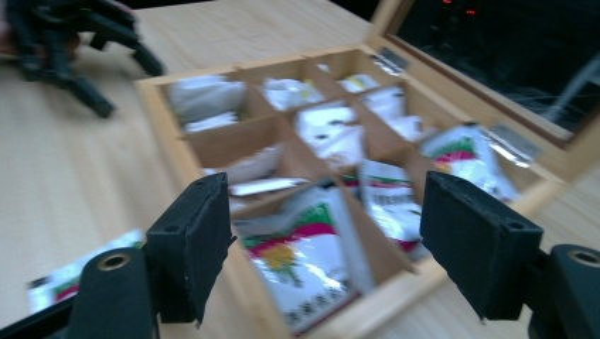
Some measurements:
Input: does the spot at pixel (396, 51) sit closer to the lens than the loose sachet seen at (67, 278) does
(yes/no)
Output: no
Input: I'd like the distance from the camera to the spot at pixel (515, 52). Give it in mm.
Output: 1587 mm
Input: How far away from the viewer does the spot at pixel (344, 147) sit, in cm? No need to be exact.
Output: 24 cm
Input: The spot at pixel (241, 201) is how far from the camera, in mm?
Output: 206 mm
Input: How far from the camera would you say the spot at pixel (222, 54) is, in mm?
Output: 429 mm
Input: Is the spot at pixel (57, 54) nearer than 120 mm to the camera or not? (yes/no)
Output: no
